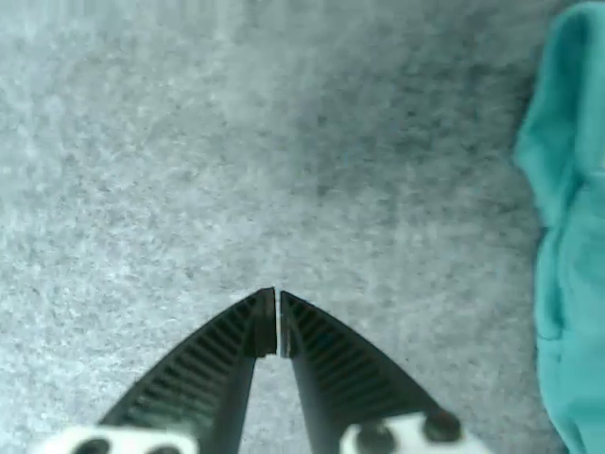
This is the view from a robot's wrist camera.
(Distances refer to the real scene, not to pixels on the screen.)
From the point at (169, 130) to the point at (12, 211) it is 7.3 cm.
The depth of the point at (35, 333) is 18.7 cm.
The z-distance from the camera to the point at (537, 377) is 18.5 cm.
